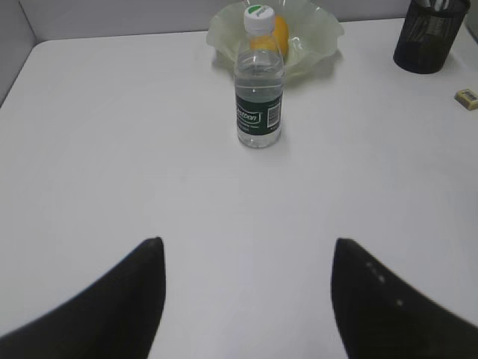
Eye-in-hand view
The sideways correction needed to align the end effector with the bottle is 1.8 centimeters to the right.
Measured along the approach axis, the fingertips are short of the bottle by 31.9 centimeters.
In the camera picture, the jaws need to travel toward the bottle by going up.
